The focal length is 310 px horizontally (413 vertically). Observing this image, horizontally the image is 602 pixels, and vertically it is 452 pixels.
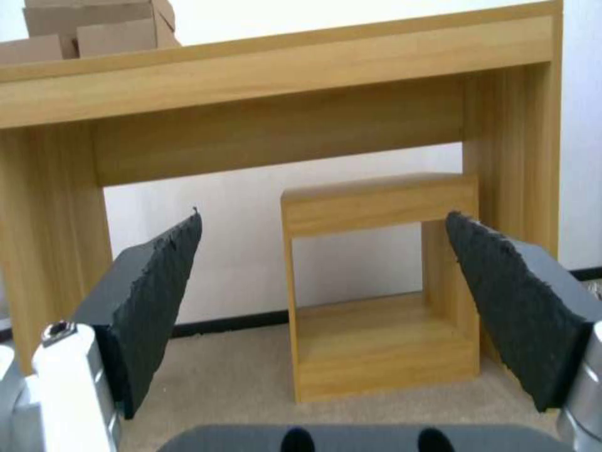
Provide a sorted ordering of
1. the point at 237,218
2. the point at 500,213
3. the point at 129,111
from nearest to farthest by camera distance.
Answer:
the point at 129,111, the point at 500,213, the point at 237,218

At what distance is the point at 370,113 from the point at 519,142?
0.438 meters

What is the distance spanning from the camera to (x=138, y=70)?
681 mm

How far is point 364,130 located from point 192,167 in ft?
1.976

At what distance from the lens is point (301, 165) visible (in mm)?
1342

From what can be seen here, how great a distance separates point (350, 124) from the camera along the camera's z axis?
1.049 m

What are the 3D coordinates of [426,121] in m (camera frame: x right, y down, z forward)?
(0.439, -0.276, 1.052)

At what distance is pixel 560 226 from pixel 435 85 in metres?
0.977

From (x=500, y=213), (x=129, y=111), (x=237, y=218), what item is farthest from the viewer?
(x=237, y=218)

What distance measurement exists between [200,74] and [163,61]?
85mm

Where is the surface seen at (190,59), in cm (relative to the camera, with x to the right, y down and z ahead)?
(-24.7, -28.2, 68.1)

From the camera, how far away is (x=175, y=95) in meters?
0.687

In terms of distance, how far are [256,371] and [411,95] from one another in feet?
3.022

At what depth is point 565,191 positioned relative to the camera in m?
1.440

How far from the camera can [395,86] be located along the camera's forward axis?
40.47 inches

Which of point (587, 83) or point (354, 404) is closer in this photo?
point (354, 404)

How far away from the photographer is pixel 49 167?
2.763 ft

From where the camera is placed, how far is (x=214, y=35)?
125.7 cm

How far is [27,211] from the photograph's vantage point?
30.12 inches

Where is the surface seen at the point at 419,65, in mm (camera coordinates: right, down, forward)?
(275, -280, 697)

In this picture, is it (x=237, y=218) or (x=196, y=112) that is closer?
(x=196, y=112)

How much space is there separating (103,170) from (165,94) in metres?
0.530

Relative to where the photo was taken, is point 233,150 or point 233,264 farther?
point 233,264
